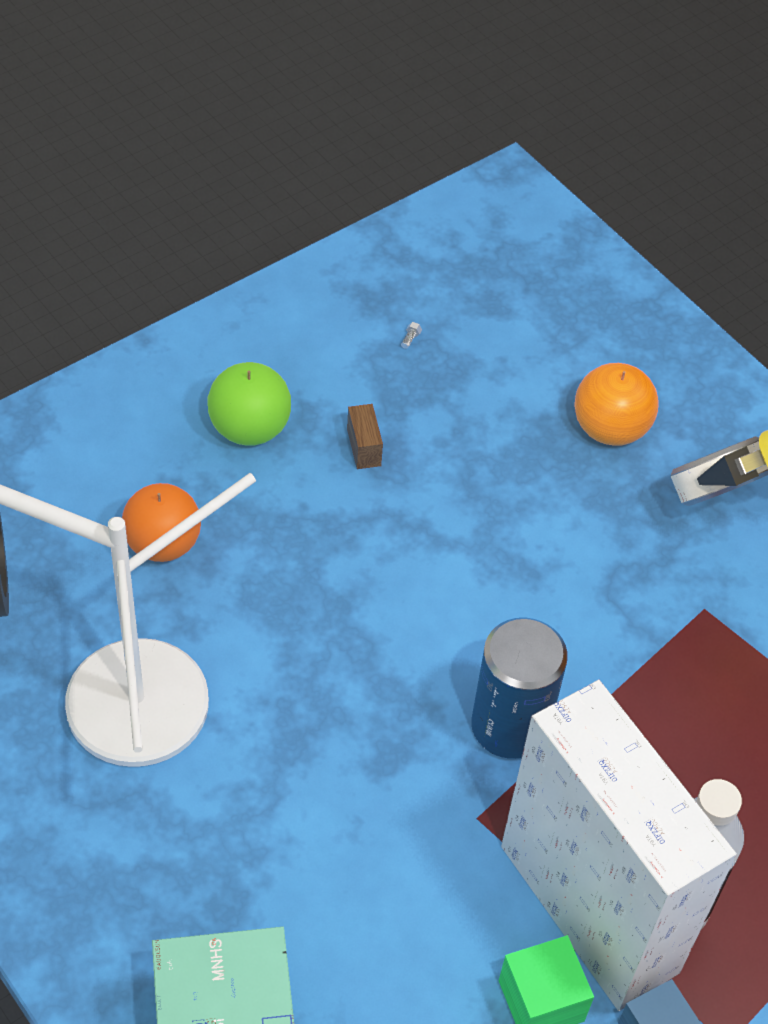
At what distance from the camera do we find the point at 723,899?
1439 millimetres

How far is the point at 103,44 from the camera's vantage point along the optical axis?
3070 mm

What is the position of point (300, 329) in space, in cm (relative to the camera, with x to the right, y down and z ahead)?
(-8.2, -17.8, 177.2)

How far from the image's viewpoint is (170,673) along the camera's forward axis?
1.52 meters

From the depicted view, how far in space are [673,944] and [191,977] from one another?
0.35m

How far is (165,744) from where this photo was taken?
148.0cm

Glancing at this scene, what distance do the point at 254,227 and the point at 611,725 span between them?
5.584ft

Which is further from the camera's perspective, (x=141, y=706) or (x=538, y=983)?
(x=141, y=706)

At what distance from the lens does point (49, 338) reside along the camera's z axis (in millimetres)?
2679

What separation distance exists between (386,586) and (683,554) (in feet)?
0.89

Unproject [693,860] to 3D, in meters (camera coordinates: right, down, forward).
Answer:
(0.209, 0.235, 1.224)

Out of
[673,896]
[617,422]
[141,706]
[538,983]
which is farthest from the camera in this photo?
[617,422]

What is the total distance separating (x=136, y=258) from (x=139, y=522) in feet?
4.26

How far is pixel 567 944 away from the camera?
1.36 meters

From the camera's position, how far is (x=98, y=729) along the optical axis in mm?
1485

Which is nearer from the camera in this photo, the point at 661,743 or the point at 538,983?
the point at 538,983

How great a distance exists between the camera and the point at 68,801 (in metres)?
1.46

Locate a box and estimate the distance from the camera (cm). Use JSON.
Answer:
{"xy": [613, 844], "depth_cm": 125.3}

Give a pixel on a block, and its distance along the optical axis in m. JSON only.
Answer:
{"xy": [364, 436], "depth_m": 1.655}
